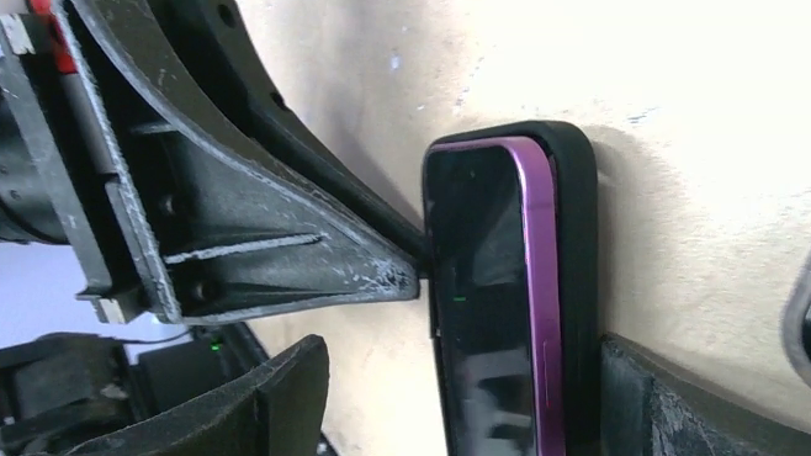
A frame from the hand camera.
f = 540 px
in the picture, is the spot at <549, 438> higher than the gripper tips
No
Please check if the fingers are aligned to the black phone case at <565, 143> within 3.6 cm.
No
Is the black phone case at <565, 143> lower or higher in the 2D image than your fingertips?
Higher
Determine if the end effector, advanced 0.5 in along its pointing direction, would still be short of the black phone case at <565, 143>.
Yes
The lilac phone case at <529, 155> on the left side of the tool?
No
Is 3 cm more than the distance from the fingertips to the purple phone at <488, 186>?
No
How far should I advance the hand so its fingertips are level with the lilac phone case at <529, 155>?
0.020 m
